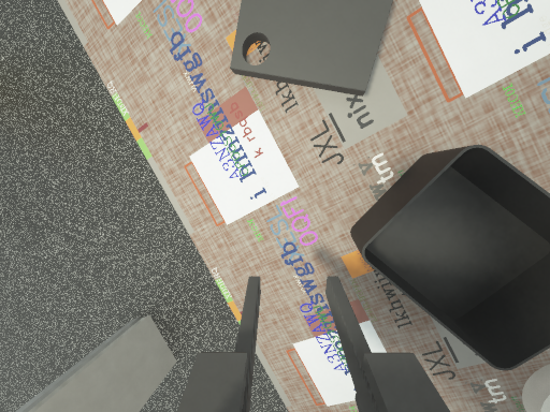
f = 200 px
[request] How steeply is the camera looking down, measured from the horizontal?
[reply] 75°
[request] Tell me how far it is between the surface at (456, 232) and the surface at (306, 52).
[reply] 218 mm
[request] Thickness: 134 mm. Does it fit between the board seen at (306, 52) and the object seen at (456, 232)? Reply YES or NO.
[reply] NO
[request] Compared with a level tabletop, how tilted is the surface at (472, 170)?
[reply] 90°
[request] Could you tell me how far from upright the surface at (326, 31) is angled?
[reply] 90°
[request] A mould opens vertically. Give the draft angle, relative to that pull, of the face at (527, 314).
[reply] 0°
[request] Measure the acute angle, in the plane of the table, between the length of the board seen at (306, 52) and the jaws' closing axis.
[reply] 14°
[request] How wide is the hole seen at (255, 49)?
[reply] 28 mm
